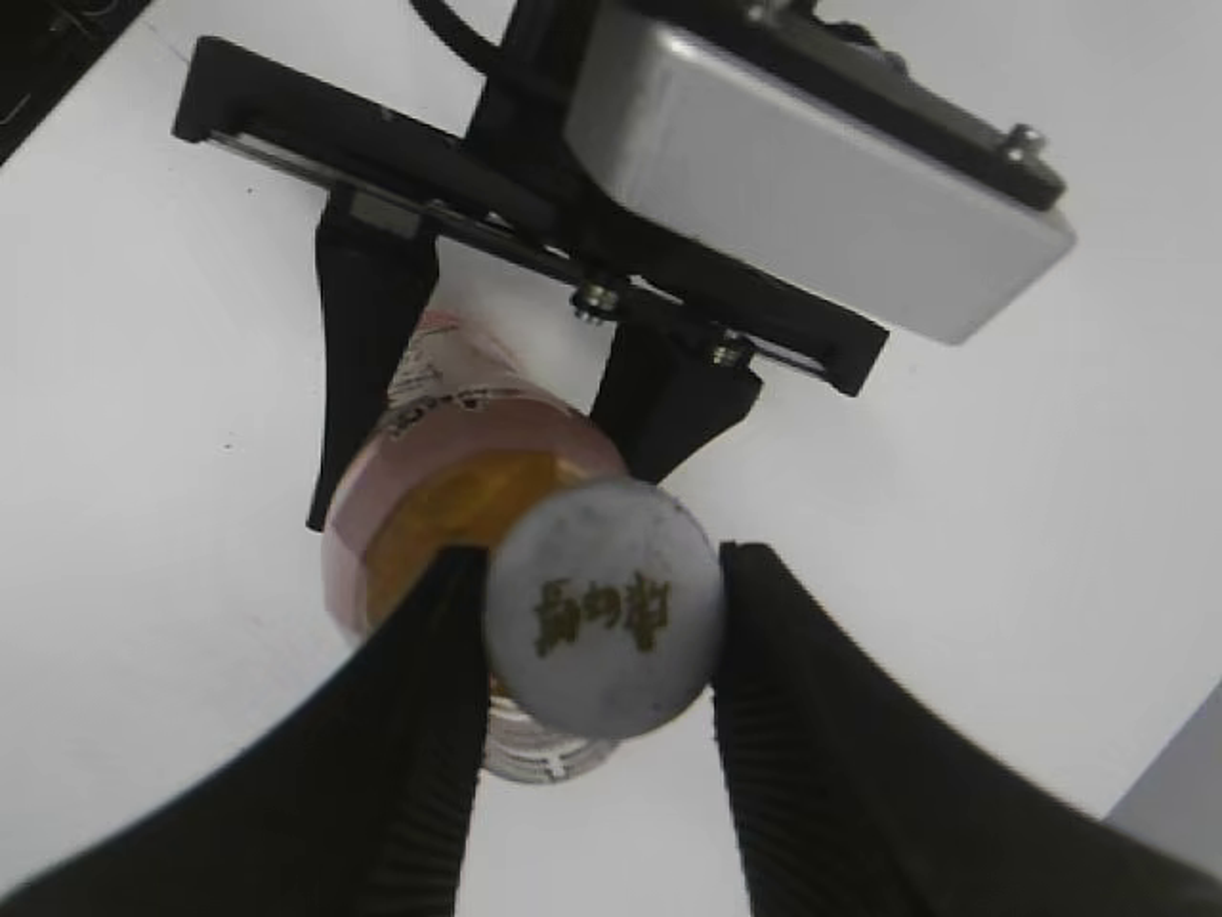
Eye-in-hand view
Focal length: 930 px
<question>Hey, quick question: would the white cap at (604, 602) be narrow enough for the gripper if the fingers open to 5 centimeters?
Options: No | Yes</question>
<answer>Yes</answer>
<question>Is the bottle at (472, 444) closer to the camera or farther from it than the white cap at (604, 602)?
Options: closer | farther</question>
<answer>farther</answer>
<question>Ignoring left and right, is the bottle at (472, 444) up or down from the white cap at (604, 602) in the picture?
Options: down | up</question>
<answer>up</answer>
